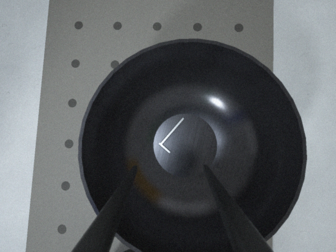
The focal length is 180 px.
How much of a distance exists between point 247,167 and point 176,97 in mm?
109

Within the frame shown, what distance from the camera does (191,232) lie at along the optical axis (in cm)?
17.1

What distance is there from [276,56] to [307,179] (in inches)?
5.96

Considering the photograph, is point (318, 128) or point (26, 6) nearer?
point (318, 128)

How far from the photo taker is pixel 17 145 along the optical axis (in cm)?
22.6

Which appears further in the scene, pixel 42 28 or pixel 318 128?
pixel 42 28

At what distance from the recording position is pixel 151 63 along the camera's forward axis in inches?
6.74

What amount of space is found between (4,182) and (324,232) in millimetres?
386

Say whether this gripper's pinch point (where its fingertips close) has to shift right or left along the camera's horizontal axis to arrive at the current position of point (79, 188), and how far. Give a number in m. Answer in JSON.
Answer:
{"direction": "left", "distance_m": 0.109}

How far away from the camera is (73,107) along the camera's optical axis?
22.4 cm

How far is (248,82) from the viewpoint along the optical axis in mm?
171

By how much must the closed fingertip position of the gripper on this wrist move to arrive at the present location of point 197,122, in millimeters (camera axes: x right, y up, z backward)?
(34, 31, -97)

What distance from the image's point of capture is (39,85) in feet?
0.757

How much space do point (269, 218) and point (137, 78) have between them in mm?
172

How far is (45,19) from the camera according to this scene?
0.777ft

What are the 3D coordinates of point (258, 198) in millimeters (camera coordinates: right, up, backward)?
(85, -68, -169)

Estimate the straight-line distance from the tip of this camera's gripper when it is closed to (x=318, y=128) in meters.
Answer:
0.202

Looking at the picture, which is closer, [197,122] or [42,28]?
[197,122]

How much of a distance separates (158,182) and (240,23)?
0.714 ft

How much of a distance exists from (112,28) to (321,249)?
36.0cm

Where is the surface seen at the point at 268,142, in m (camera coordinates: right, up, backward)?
(0.099, -0.016, -0.176)

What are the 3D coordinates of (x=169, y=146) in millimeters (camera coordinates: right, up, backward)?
(2, -24, -212)

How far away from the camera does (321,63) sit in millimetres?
217

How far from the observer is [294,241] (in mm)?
205
